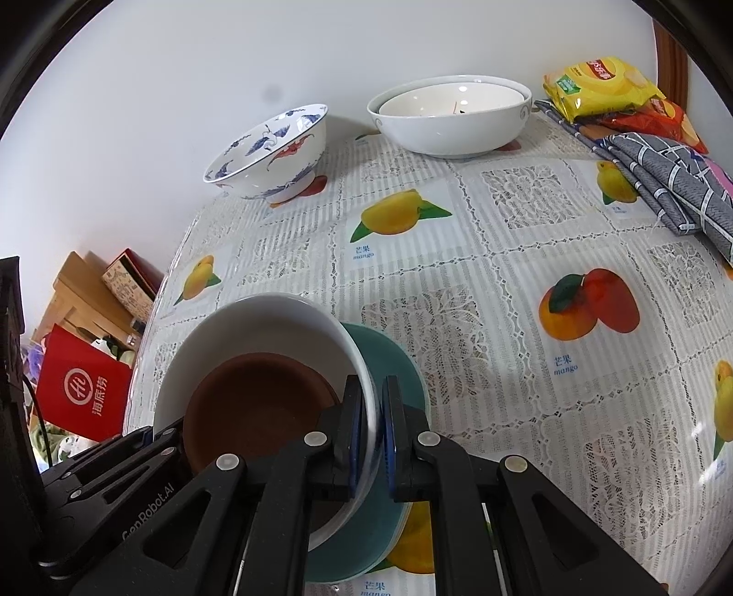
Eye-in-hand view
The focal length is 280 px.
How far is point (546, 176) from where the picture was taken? 211 mm
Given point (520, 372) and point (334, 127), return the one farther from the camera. point (334, 127)
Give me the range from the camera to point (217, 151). 370 mm
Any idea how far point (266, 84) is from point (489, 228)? 377 mm
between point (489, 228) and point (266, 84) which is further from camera point (266, 84)
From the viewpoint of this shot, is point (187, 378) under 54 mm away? no
